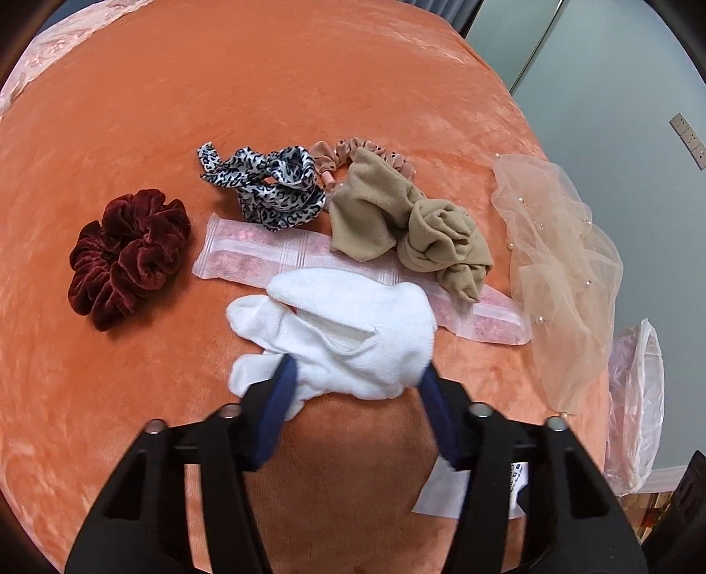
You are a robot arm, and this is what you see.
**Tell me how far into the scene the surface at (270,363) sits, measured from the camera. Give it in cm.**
Approx. 11.8 cm.

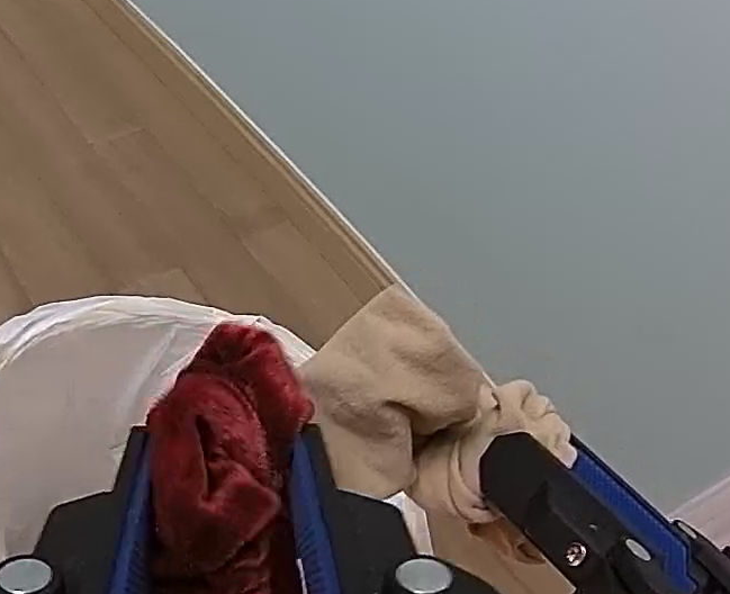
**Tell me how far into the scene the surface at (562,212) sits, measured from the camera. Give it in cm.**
Approx. 89.2 cm.

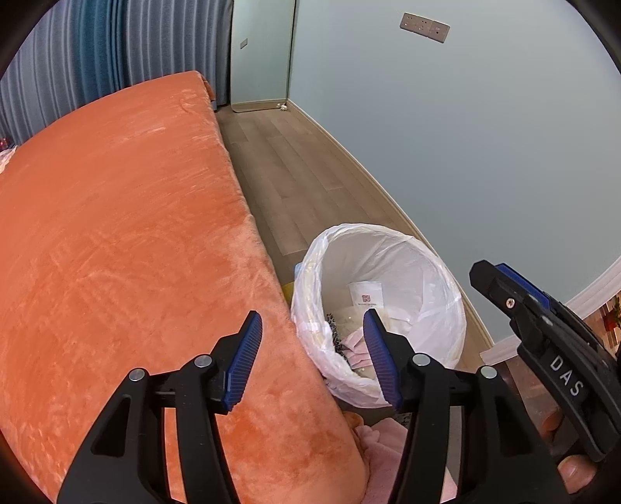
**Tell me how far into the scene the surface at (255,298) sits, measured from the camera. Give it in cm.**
Approx. 29.8 cm.

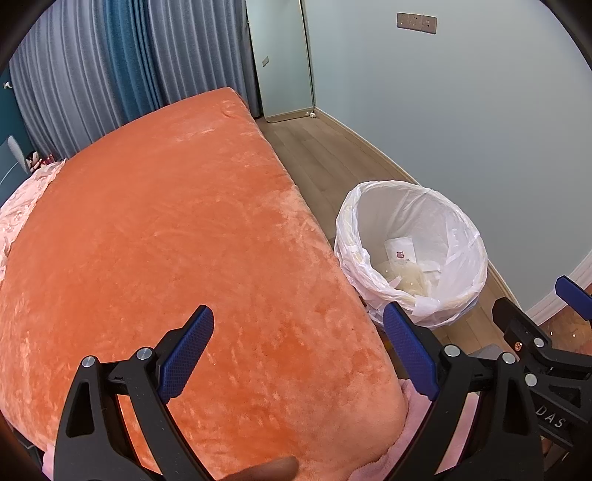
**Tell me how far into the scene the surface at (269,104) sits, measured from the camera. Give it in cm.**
Approx. 180.7 cm.

